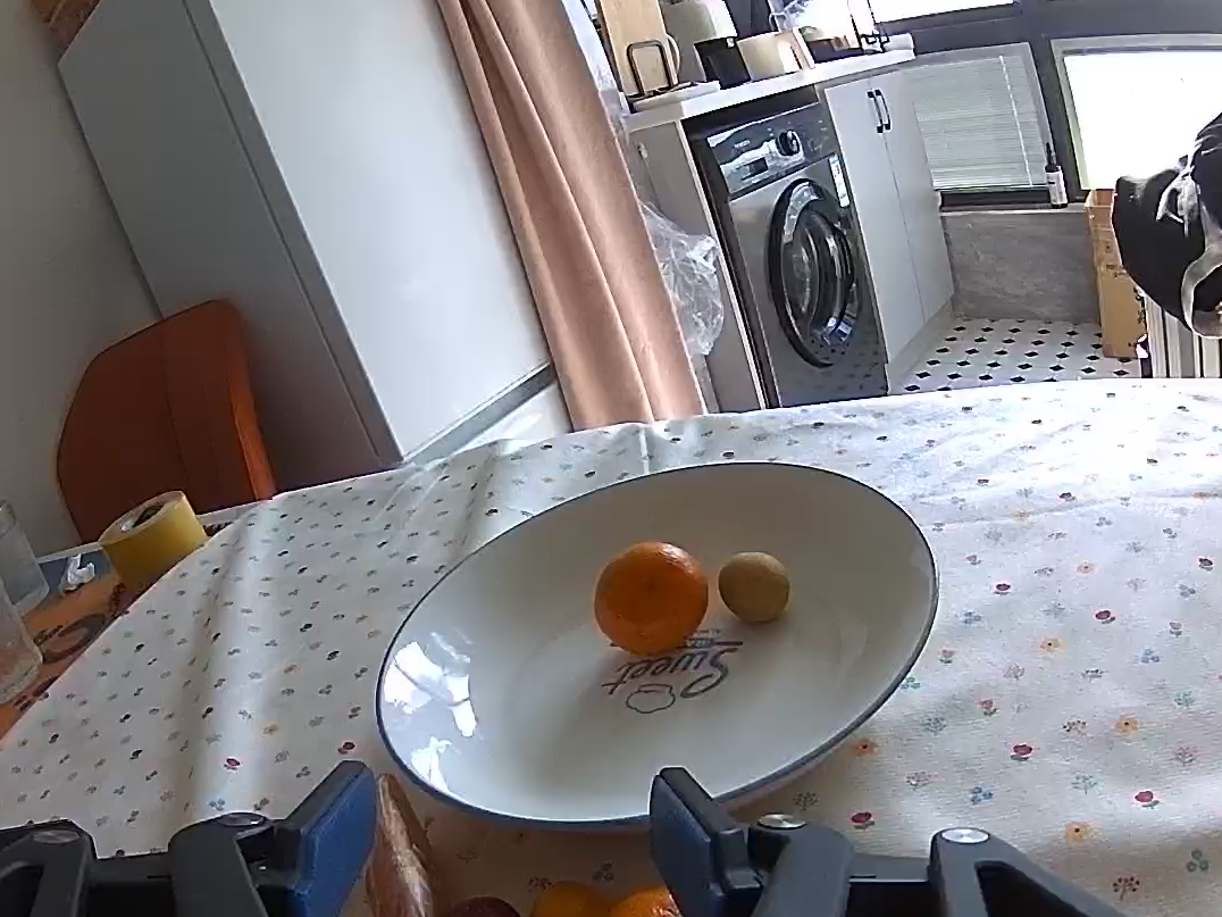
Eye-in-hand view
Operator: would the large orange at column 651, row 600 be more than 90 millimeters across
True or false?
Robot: false
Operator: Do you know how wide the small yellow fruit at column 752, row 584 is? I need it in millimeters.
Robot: 28 millimeters
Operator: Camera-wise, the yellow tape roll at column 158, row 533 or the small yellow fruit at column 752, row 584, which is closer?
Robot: the small yellow fruit
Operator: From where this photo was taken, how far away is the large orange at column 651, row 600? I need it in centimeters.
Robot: 31.5 centimeters
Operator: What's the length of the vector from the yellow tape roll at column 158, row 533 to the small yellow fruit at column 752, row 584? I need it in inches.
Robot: 18.3 inches
